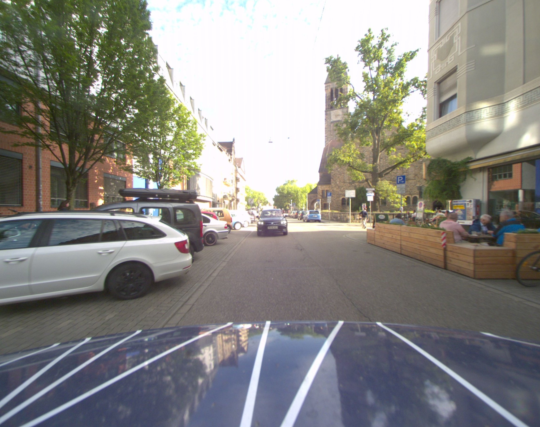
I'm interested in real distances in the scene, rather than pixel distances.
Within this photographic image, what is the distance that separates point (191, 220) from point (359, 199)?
3614 cm

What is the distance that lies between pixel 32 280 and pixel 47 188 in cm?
1199

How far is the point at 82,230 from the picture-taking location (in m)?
3.44

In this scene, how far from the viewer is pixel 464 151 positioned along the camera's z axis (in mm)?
8778

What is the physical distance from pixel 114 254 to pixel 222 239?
5.86m

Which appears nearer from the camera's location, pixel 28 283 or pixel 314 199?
pixel 28 283

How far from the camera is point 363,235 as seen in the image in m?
13.6

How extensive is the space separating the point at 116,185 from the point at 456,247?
20.0m

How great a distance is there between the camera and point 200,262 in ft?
22.5

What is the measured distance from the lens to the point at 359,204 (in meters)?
37.6

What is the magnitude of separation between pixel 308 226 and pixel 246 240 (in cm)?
999

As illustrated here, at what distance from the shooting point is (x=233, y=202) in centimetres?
6633

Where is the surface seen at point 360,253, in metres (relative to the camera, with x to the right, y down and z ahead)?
(3.29, 1.45, 7.85)

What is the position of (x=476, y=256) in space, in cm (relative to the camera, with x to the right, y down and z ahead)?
(427, 89, 447)

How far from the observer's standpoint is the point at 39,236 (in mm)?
3138

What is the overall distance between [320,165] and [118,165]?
45.8 metres

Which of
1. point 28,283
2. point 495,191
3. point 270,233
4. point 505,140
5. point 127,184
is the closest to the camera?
point 28,283

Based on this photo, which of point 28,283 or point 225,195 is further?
point 225,195

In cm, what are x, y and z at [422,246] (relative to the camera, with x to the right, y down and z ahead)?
(412, 90, 585)

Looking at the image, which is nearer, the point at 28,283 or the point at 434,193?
the point at 28,283

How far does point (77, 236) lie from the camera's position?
338 centimetres

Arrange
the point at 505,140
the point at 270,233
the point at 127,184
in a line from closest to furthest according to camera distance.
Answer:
the point at 505,140 < the point at 270,233 < the point at 127,184

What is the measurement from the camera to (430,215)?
902 inches
